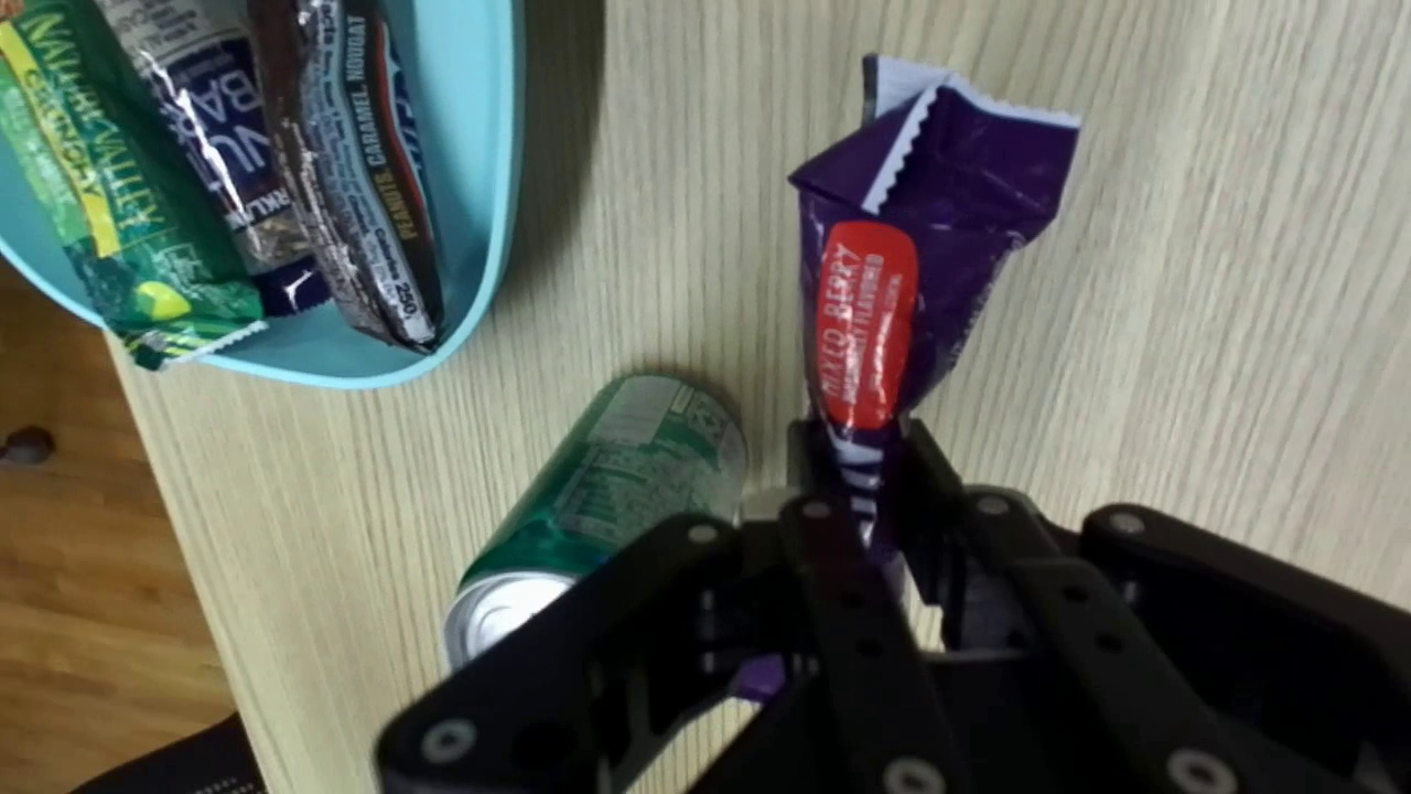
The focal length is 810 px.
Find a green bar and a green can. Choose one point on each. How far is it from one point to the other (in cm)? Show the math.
Green bar: pixel (116, 192), depth: about 21.8 cm
Green can: pixel (601, 497), depth: about 18.6 cm
Gap across the image: about 15.6 cm
Depth gap = 21.8 - 18.6 = 3.2 cm
Distance = sqrt(gap across the image^2 + depth gap^2) = sqrt(15.6^2 + 3.2^2) = 15.9 cm
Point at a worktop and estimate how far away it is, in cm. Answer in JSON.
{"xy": [684, 210], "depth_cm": 23.9}
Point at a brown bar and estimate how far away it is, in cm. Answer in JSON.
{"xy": [351, 182], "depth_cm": 20.7}
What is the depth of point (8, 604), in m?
1.762
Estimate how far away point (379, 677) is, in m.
0.348
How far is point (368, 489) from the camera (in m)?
0.309
